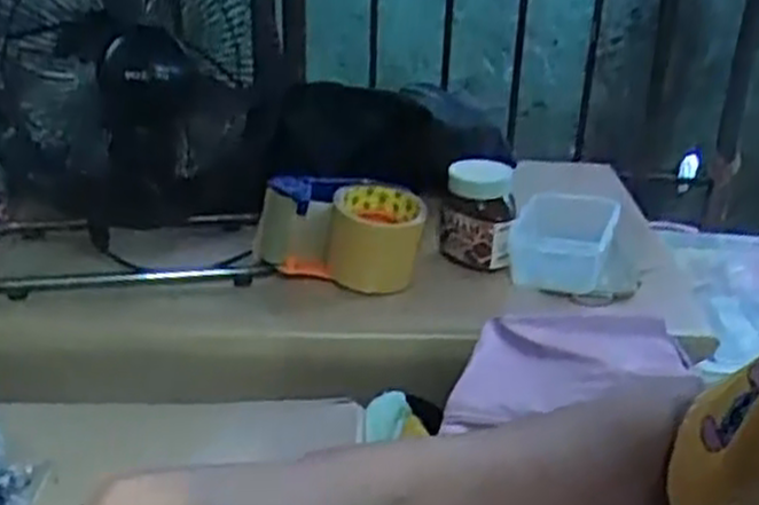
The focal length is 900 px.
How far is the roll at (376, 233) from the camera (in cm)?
88.2
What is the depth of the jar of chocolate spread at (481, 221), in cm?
91.5
